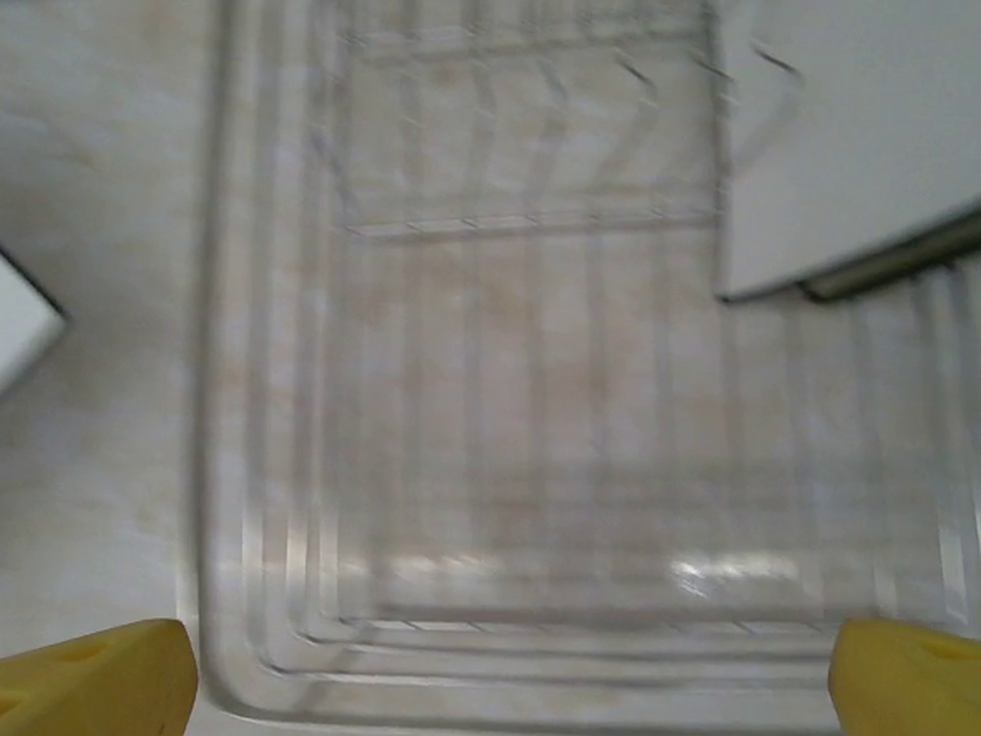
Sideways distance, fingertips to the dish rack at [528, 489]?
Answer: 1.1 centimeters to the right
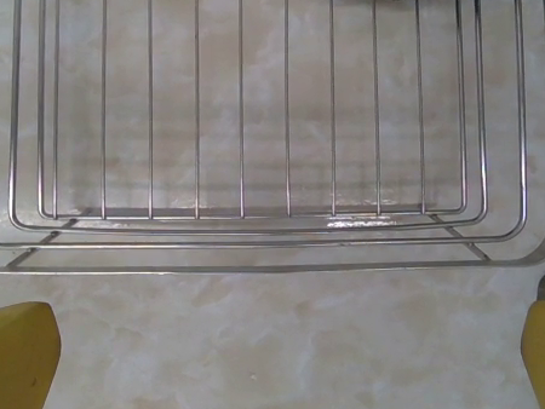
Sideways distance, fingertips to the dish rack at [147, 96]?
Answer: 9.9 centimeters to the left
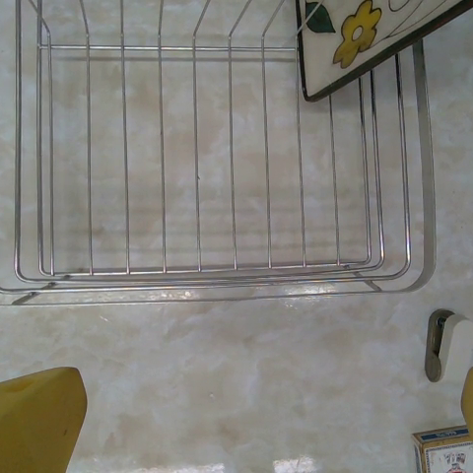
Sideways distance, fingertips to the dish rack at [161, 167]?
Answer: 10.1 centimeters to the left
